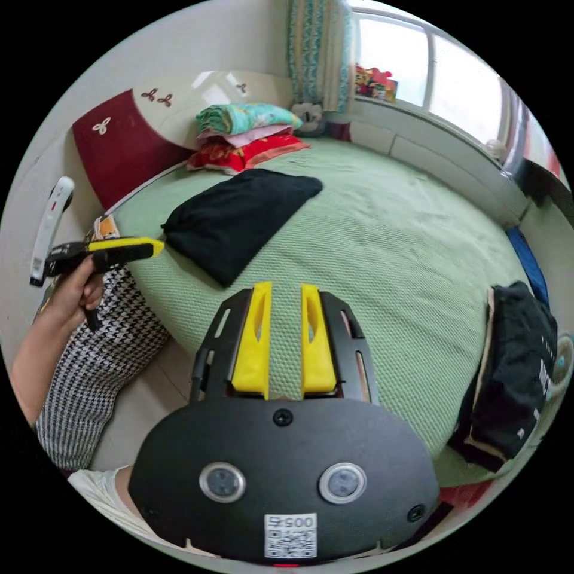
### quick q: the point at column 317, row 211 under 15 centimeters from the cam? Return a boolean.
False

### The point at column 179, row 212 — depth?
The point at column 179, row 212 sits about 33.5 centimeters away.

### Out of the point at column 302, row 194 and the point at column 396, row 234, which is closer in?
The point at column 396, row 234.

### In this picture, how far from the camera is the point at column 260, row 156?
The depth is 58.5 centimeters.

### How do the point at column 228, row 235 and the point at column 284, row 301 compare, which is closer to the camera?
the point at column 284, row 301

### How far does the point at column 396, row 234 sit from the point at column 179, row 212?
Close to 51.5 centimeters.

